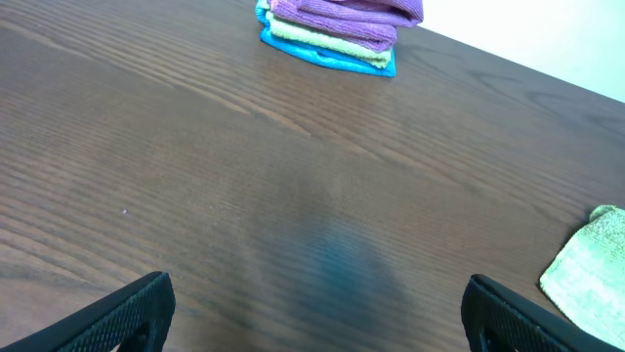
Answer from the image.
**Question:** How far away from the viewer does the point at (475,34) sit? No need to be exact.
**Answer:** about 53 centimetres

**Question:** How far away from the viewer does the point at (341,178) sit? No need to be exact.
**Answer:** about 28 centimetres

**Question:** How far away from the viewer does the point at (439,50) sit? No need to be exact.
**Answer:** about 50 centimetres

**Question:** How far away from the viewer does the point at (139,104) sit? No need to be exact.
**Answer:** about 28 centimetres

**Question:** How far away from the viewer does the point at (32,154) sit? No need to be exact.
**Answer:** about 22 centimetres

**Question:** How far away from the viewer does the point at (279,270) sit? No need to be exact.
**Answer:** about 22 centimetres

